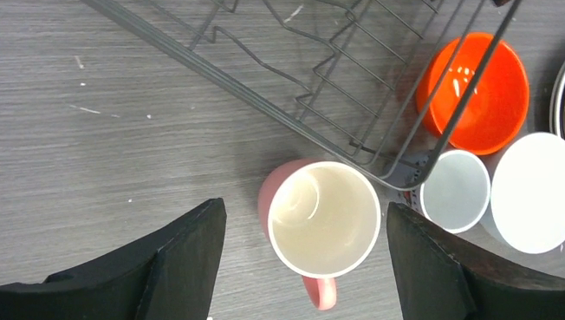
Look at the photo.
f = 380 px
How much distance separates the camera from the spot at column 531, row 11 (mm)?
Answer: 405 millimetres
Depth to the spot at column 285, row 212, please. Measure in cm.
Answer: 35.3 centimetres
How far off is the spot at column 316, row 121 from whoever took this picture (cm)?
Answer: 35.9 centimetres
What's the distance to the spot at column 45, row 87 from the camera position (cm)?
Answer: 31.0 centimetres
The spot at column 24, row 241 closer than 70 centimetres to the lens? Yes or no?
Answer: yes
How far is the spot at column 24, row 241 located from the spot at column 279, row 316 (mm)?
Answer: 226 millimetres
